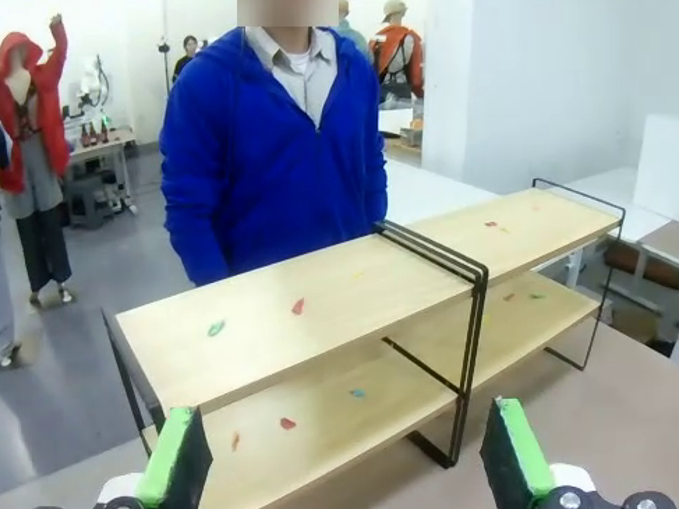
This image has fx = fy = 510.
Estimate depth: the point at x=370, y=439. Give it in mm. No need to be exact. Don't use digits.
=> six hundred thirty-nine millimetres
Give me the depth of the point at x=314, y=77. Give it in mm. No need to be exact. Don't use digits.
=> eight hundred seventy-seven millimetres
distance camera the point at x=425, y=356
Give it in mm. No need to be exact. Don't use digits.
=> seven hundred ninety-one millimetres
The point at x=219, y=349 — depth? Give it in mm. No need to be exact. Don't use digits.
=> four hundred ninety-seven millimetres
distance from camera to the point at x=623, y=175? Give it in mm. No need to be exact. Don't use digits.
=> two thousand five hundred fourteen millimetres
